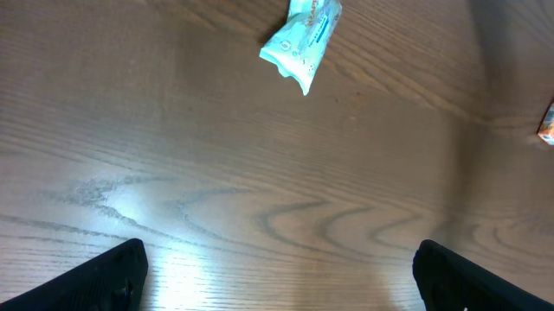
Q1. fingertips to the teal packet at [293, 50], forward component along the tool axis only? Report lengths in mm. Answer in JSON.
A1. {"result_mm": 285}

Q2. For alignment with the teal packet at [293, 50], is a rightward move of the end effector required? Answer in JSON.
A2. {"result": true}

